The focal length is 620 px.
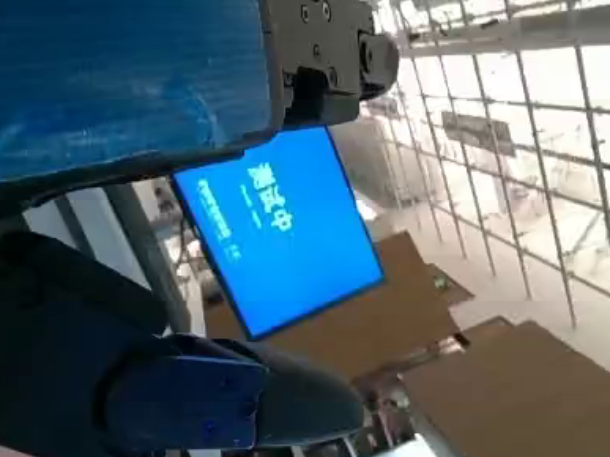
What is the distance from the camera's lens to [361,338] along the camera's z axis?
154.30 inches

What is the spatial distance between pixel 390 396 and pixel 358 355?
320 mm

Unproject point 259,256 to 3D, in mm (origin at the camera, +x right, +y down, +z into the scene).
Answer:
(-101, 61, 1356)

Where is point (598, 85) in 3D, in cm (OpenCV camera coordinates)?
(164.9, -80.0, 356.1)

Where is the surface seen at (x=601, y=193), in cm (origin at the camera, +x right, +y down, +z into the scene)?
(176.7, -20.9, 375.3)

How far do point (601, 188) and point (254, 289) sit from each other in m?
3.035

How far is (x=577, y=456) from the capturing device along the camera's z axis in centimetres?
267.1

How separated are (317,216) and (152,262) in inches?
14.55

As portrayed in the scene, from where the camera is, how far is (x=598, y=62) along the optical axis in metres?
3.502

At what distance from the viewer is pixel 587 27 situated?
3.351m

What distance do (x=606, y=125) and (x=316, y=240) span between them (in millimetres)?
2875

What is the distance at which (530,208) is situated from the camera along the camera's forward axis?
179.16 inches

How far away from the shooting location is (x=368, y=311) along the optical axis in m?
4.027

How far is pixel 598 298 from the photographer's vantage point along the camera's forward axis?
3.988 metres

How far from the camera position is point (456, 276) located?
15.970 feet

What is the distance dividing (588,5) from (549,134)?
93.6 cm

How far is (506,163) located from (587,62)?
3.808 ft

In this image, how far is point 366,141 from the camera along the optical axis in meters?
5.770
